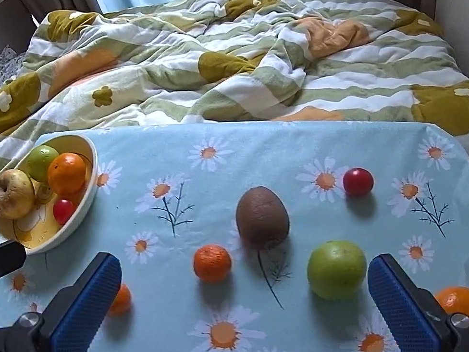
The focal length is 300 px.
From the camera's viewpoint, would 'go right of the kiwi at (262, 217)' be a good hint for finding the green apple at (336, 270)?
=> Yes
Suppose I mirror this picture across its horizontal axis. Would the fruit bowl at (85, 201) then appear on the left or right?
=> Left
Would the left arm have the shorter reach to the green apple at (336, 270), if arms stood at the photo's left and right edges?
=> No
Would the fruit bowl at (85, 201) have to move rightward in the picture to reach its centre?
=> Yes
